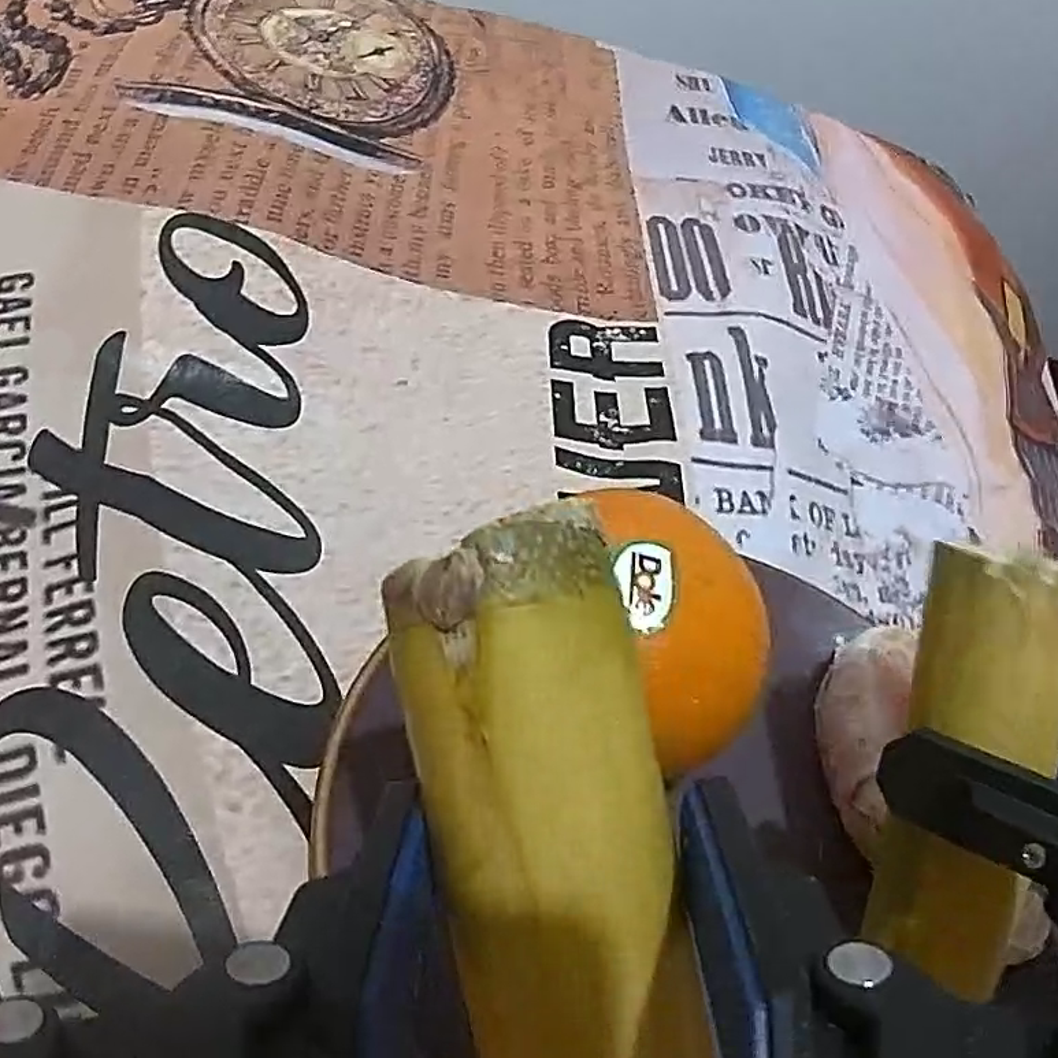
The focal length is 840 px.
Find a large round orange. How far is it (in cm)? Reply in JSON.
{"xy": [694, 602], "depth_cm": 17.1}
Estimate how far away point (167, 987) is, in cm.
13.2
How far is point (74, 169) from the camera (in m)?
0.23
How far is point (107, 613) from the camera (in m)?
0.18
